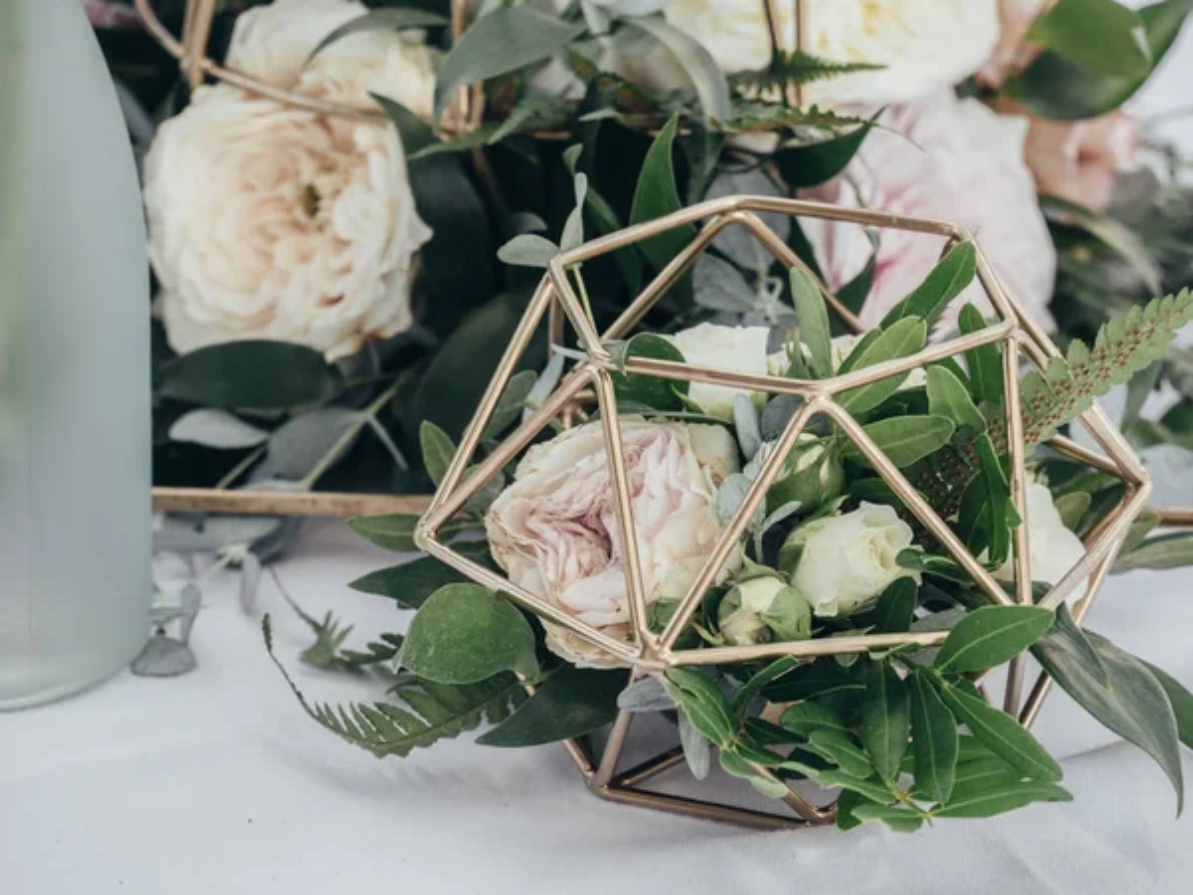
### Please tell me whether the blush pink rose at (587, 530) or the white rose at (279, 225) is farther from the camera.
white rose

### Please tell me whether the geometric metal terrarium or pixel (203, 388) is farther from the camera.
pixel (203, 388)

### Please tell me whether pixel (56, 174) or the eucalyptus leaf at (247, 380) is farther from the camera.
eucalyptus leaf at (247, 380)

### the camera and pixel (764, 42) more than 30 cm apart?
yep

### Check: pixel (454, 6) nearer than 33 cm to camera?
nope

